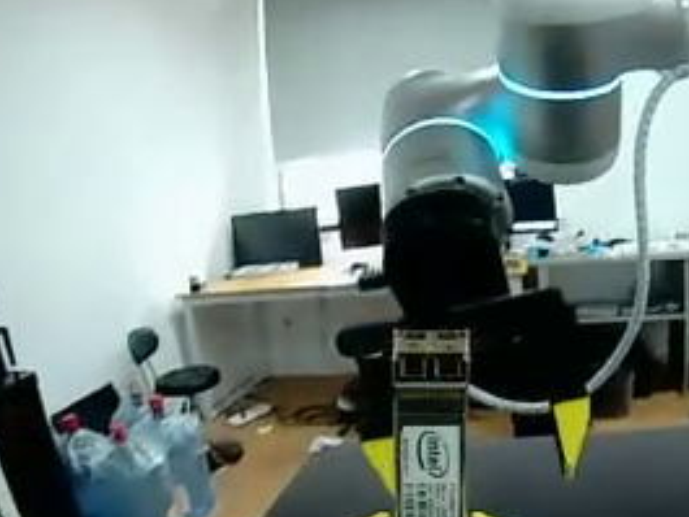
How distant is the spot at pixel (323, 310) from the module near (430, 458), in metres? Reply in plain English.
Just about 3.29 m.

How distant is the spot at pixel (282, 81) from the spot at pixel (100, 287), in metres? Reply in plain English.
Just about 1.71 m.

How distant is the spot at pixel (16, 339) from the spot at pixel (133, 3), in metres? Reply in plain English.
Just about 1.86 m.

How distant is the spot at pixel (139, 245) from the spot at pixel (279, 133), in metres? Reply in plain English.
Just about 1.18 m.

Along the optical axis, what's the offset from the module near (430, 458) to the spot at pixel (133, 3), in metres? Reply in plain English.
Around 2.56 m, I think.

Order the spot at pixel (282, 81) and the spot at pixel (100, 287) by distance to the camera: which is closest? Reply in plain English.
The spot at pixel (100, 287).

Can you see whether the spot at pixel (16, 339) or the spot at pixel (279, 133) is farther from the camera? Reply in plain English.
I'd go with the spot at pixel (279, 133).

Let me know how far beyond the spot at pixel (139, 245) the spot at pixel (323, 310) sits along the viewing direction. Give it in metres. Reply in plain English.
Roughly 0.65 m farther from the camera.

